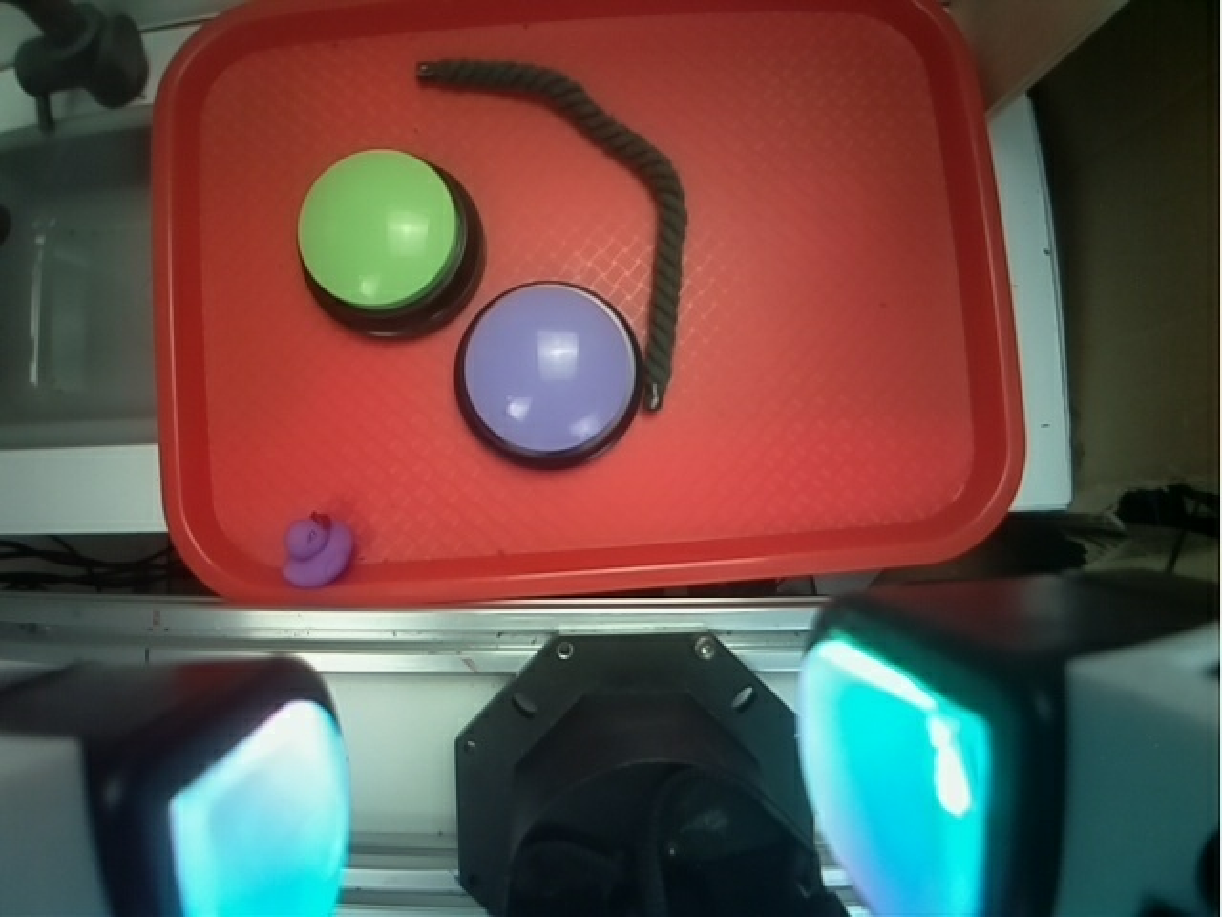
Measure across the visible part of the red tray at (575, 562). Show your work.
True size ≈ 42.9 cm
Edge pixels: (155, 305), (1009, 291)
Size in pixels = √((1009 - 155)² + (305 - 291)²) = 854 px
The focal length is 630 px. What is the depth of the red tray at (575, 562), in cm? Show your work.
Depth = focal length · true size / size in pixels = 630 · 42.9 / 854 = 31.6 cm
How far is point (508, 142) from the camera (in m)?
0.319
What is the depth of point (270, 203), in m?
0.316
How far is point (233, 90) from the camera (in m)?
0.319
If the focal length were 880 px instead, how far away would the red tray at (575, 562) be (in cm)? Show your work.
Depth = focal length · true size / size in pixels = 880 · 42.9 / 854 = 44.2 cm
